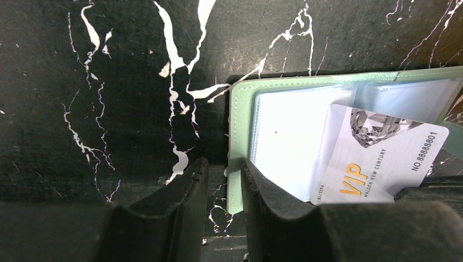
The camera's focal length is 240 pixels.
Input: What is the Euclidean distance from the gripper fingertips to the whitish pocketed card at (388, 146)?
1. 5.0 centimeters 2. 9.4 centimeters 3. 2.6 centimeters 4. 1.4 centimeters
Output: 2.
